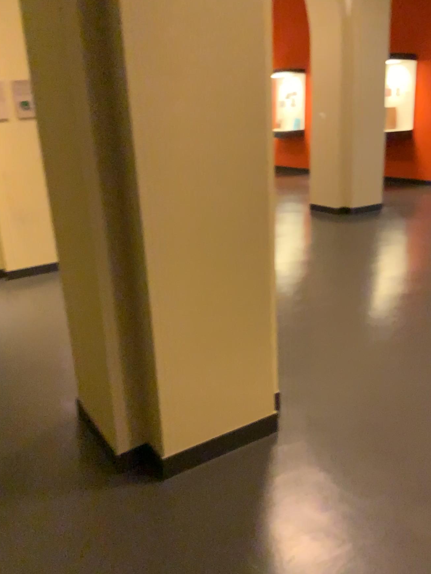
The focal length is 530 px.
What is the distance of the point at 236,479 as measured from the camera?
82.5 inches

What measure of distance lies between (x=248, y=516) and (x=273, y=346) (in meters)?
0.69

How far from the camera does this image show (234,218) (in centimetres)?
201

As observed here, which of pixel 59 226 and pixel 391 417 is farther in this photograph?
pixel 391 417

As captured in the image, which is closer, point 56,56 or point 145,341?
point 56,56

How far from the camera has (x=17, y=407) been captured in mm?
2709

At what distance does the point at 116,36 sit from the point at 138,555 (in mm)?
1673

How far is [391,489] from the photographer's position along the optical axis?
6.55 feet

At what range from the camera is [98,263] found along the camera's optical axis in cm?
191

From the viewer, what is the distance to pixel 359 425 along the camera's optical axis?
94.6 inches

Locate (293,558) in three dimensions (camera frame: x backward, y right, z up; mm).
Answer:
(-1725, 250, -872)

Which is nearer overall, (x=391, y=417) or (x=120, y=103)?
(x=120, y=103)

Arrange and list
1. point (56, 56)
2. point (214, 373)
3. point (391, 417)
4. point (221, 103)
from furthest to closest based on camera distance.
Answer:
point (391, 417)
point (214, 373)
point (221, 103)
point (56, 56)

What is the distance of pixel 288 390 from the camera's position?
2.73m

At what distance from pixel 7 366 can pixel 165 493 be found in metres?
1.58

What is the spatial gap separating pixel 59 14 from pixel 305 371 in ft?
6.87

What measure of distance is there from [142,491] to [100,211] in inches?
42.4

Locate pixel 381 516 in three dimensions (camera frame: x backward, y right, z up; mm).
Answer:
(-1873, 583, -804)

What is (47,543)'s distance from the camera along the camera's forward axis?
1.85 meters

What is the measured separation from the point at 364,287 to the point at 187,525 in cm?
272

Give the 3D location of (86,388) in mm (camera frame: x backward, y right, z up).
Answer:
(-2297, -555, -436)

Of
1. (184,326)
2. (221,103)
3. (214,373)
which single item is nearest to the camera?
(221,103)

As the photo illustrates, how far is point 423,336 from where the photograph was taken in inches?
129
